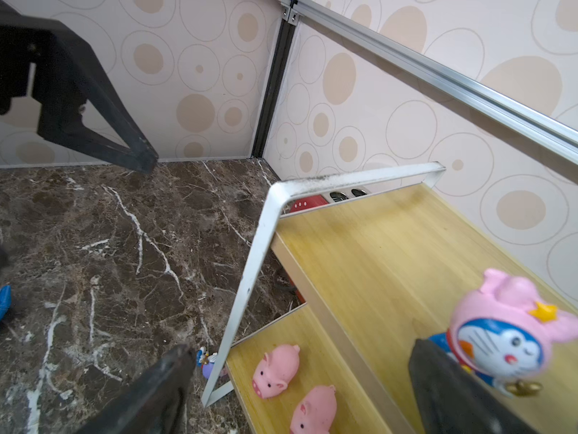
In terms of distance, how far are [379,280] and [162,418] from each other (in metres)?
0.104

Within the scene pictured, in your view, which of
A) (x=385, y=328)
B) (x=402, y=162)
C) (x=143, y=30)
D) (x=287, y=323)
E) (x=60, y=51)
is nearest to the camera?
(x=385, y=328)

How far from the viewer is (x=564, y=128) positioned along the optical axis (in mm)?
282

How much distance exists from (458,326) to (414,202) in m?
0.140

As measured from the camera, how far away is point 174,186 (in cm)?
61.2

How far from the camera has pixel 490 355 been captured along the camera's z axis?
3.07 inches

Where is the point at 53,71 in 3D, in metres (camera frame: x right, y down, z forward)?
(-0.142, -0.082, 0.155)

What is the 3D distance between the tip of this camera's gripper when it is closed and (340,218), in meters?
0.080

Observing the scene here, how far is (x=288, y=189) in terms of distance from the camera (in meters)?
0.114

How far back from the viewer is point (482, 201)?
39.4cm

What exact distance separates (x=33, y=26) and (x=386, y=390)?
9.24 inches

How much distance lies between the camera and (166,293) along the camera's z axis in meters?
0.431

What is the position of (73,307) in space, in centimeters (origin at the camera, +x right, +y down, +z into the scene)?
(-31.4, 12.4, 37.5)

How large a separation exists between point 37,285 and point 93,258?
7.1cm

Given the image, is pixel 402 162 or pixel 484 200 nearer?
pixel 484 200

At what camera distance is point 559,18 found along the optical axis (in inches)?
11.44

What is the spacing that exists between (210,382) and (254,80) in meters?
0.707

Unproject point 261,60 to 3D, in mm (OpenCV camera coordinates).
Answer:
(-77, -418, 694)

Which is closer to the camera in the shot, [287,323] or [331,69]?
[287,323]

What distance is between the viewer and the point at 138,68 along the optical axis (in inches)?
22.20

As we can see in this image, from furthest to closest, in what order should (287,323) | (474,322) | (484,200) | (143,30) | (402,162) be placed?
(143,30) → (402,162) → (484,200) → (287,323) → (474,322)

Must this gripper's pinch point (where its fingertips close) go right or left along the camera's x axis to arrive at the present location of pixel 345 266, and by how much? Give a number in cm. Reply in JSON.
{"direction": "right", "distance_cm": 2.4}

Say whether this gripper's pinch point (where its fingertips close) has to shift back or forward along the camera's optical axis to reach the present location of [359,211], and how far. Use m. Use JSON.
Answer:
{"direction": "forward", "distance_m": 0.072}

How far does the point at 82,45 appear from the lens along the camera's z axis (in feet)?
0.500

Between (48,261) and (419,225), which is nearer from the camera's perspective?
(419,225)

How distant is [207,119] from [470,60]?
63.8 centimetres

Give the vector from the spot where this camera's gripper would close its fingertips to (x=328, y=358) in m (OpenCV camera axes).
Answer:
(0.038, 0.097, 0.174)
